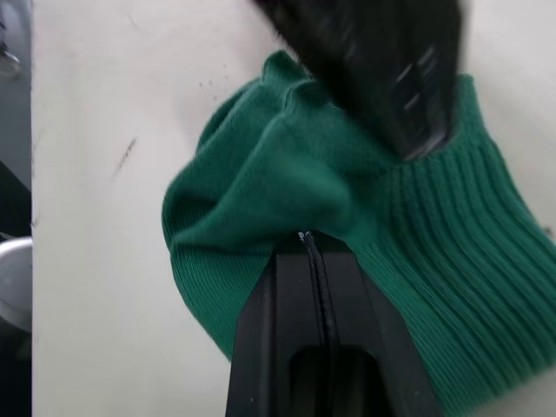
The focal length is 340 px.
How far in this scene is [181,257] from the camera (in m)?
0.09

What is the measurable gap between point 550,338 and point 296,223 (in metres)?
0.06

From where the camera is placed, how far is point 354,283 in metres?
0.07

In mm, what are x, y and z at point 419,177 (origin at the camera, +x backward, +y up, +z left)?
(-96, 8, -41)

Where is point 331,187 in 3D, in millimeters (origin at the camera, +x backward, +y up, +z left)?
(-93, 5, -15)

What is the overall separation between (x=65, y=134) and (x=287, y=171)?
13.1 cm

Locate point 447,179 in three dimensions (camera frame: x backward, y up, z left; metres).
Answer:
(-0.093, 0.008, -0.048)

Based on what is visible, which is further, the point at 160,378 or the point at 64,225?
the point at 64,225

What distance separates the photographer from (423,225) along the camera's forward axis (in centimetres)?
9.3

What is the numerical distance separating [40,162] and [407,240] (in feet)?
0.53

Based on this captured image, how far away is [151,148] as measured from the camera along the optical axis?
0.489 ft

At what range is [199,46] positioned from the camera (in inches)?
6.88

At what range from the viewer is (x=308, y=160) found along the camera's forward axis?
0.297ft

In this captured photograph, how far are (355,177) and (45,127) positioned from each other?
15.6 centimetres

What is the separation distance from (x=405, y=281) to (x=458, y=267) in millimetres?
14

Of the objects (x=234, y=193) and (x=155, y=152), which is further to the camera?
(x=155, y=152)

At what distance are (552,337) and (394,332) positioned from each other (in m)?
0.04

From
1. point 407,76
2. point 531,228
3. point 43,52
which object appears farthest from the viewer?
point 43,52

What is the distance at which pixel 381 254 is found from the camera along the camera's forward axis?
0.10 m

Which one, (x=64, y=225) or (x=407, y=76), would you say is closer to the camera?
(x=407, y=76)

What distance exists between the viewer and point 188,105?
15.8 centimetres

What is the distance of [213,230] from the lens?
0.302ft

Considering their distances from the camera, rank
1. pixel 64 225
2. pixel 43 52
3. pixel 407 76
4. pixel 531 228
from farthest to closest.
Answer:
1. pixel 43 52
2. pixel 64 225
3. pixel 531 228
4. pixel 407 76
